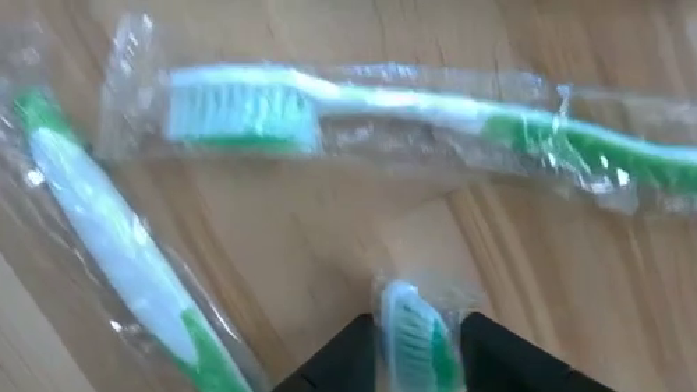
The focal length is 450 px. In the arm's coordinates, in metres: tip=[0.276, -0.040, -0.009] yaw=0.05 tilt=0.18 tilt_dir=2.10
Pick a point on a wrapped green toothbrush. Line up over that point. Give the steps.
Wrapped green toothbrush: at (410, 349)
Where the gripper would land: (426, 327)
Gap right in the image: about -0.004 m
Gap up in the image: about -0.003 m
Image right, in the arm's axes = (cos(yaw), sin(yaw)) = (cos(0.05), sin(0.05)) = (0.999, 0.050)
Image up, in the arm's axes = (-sin(yaw), cos(yaw)) = (-0.050, 0.999)
Move = gap right * image right + gap up * image up = -0.004 * (0.999, 0.050) + (-0.003) * (-0.050, 0.999) = (-0.004, -0.003) m
New position = tip + move = (0.276, -0.040) + (-0.004, -0.003) = (0.272, -0.043) m
Length of the move = sqrt((-0.004)^2 + (-0.003)^2) = 0.005 m
Lined up already (within 0.02 m)? 0.005 < 0.02, so yes
